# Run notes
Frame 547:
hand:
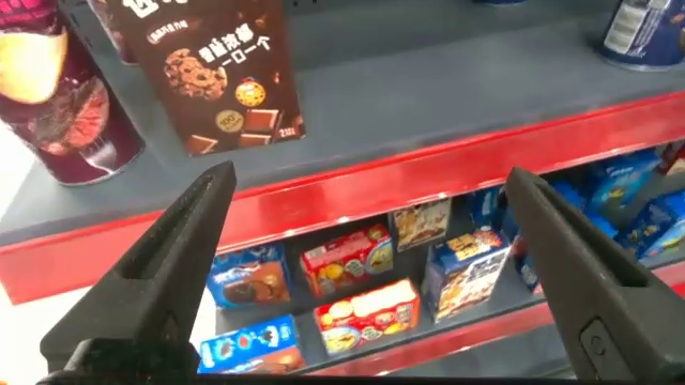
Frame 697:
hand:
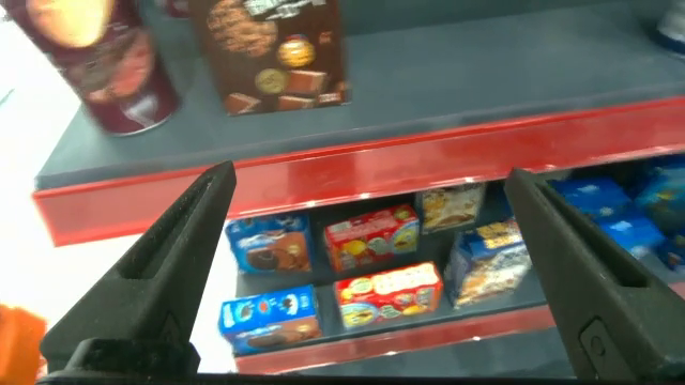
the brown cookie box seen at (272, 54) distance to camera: 21.7 cm
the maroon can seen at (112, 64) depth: 21.4 cm
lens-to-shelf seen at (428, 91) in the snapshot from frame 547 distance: 30.2 cm
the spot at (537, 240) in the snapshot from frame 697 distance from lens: 10.4 cm
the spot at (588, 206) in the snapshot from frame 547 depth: 59.0 cm
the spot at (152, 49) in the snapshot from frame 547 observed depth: 19.5 cm
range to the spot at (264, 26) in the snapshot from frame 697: 20.3 cm
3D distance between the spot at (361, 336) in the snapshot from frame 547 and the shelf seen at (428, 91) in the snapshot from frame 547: 35.9 cm
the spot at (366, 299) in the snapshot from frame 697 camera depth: 47.6 cm
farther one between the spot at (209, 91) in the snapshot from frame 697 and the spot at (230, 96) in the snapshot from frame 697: the spot at (209, 91) in the snapshot from frame 697
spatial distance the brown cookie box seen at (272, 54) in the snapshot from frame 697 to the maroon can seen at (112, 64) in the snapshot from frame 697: 9.9 cm
